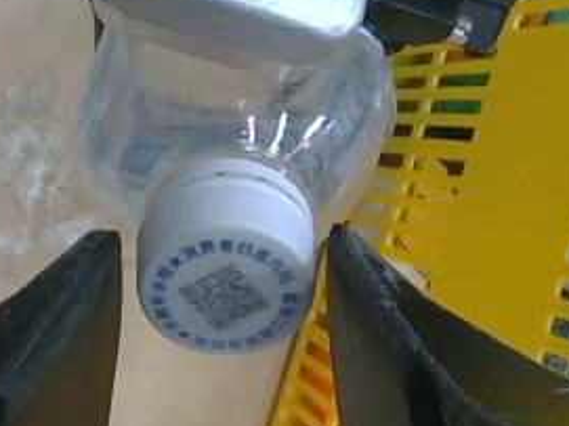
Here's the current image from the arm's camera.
Sweeping your gaze up the frame from its lower edge, which would you notice first, the white cap at <227, 229> or the bottle at <227, 152>?

The white cap.

Scanning this photo from top to bottom, which do you reach first, the bottle at <227, 152> or the white cap at <227, 229>?

The bottle.

